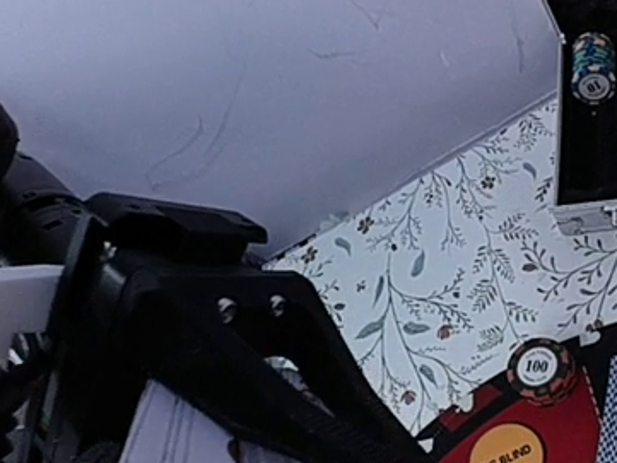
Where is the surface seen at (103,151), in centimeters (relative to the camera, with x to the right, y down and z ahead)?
(-21.0, -7.8, 56.5)

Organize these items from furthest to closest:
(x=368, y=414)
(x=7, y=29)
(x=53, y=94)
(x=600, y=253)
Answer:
(x=53, y=94) → (x=7, y=29) → (x=600, y=253) → (x=368, y=414)

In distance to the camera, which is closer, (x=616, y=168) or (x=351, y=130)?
(x=616, y=168)

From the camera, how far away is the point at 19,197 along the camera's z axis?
19.1 centimetres

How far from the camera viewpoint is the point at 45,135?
1.786 feet

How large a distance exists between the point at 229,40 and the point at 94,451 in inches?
18.11

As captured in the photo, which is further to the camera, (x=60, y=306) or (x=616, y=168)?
(x=616, y=168)

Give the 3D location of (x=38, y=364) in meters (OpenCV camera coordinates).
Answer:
(-0.072, 0.036, 0.142)

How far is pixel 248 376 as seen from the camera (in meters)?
0.120

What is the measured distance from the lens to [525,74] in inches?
21.71

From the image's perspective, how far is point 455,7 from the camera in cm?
49.9

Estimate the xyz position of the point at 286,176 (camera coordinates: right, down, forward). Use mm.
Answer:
(-23, -57, 607)

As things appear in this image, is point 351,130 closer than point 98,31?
No

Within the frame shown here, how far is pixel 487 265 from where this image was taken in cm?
43.9

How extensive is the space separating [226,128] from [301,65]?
0.322ft

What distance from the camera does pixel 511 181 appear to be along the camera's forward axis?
0.473 m

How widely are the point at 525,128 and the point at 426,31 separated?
0.131 meters

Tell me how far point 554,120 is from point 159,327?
0.455m

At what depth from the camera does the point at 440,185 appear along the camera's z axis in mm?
523

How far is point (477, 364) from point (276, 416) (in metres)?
0.308

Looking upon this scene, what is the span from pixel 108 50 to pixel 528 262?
1.333 ft

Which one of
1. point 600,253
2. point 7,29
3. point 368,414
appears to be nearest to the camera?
point 368,414

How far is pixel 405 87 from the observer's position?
1.810ft
